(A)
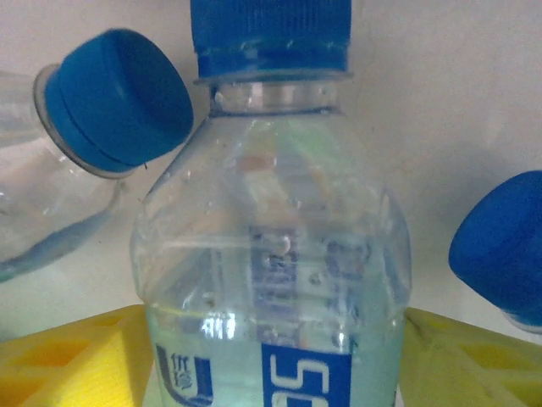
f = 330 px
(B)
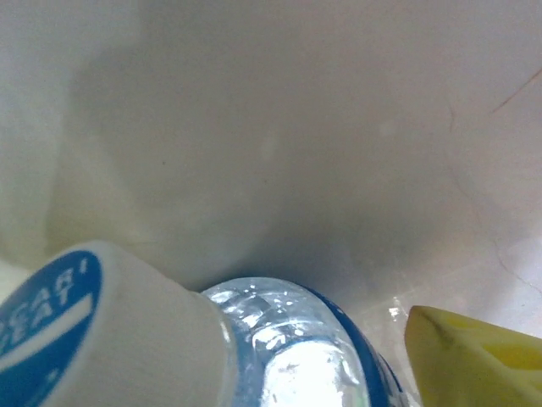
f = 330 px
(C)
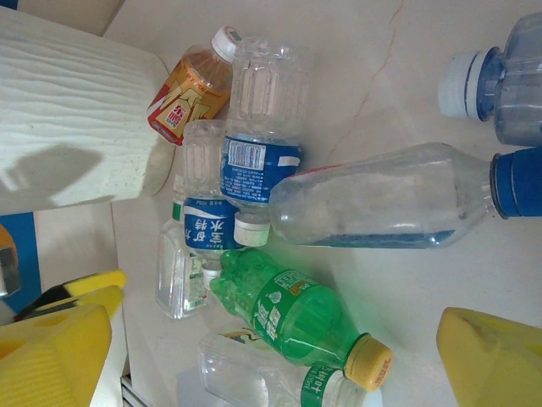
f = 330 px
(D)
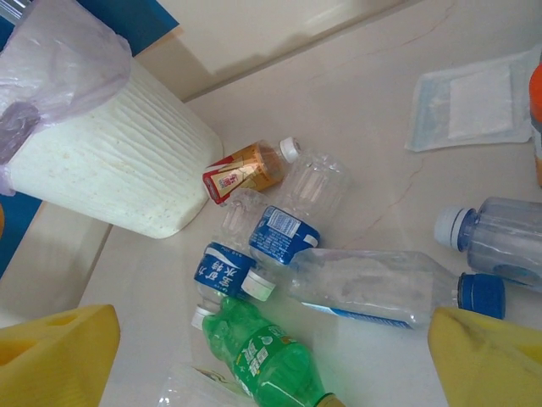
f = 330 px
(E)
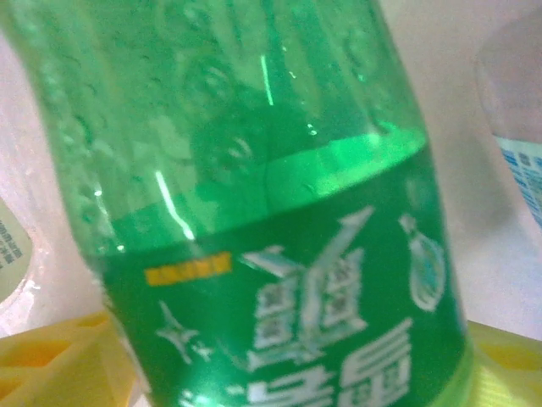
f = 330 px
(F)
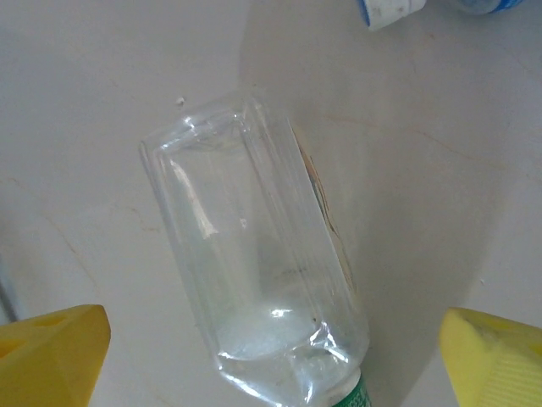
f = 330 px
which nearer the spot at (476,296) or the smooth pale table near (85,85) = the spot at (476,296)
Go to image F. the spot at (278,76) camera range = 16.9 cm
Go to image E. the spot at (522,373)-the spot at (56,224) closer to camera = the spot at (522,373)
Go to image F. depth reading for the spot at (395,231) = 15.1 cm
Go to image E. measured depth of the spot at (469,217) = 9.2 cm
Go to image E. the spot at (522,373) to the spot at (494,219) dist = 4.4 cm
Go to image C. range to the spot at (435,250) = 20.8 cm
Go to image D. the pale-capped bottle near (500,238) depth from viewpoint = 21.1 cm
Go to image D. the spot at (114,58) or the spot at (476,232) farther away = the spot at (114,58)
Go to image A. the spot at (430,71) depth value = 9.0 cm
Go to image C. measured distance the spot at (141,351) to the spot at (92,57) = 50.6 cm
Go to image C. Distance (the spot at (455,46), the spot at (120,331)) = 78.3 cm
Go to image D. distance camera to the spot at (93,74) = 37.6 cm
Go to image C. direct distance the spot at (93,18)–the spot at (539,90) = 73.4 cm
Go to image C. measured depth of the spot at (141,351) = 61.8 cm
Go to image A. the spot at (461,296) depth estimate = 10.7 cm
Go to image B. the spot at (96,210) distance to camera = 6.9 cm
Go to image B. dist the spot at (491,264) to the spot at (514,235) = 1.5 cm
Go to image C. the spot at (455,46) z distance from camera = 19.1 cm
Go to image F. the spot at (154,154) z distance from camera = 18.6 cm
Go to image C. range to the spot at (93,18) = 62.7 cm
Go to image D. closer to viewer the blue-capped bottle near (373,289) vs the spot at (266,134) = the blue-capped bottle near (373,289)
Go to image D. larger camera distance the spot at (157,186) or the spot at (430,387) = the spot at (157,186)
